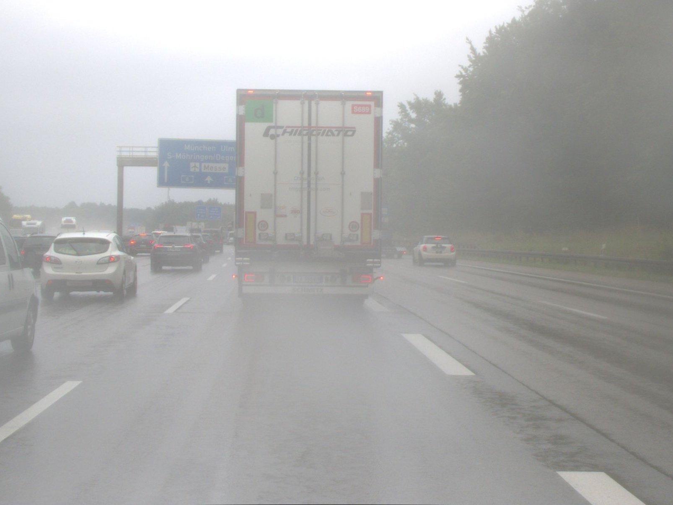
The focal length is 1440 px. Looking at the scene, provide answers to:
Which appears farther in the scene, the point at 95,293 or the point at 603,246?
the point at 603,246

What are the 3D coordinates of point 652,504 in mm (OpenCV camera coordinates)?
(1760, 1397, 8071)

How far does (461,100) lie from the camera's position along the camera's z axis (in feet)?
83.2

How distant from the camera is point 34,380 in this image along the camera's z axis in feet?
45.3

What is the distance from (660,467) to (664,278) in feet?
149

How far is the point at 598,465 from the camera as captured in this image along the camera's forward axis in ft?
31.1

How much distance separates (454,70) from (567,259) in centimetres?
5099

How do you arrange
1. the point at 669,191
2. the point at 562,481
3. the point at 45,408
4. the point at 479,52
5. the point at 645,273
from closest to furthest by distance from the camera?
the point at 562,481, the point at 45,408, the point at 479,52, the point at 645,273, the point at 669,191

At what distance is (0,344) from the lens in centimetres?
1518

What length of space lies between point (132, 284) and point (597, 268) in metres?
37.9

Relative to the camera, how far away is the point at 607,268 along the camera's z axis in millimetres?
62678

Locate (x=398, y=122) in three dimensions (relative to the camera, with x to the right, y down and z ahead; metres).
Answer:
(1.08, -2.27, 25.30)

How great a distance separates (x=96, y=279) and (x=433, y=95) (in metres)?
8.66

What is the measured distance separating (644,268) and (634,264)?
1.73m

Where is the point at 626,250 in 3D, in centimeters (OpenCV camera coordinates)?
(1337, -8, 6658)

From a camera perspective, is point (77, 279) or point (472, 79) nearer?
point (472, 79)

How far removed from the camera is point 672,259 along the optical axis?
2167 inches

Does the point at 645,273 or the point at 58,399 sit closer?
the point at 58,399

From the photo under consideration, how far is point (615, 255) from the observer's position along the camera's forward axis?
6329cm

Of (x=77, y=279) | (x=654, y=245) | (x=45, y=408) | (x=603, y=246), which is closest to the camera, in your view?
(x=45, y=408)

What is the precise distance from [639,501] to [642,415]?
4204 millimetres

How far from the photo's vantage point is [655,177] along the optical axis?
78.1 meters

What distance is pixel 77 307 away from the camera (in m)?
29.9
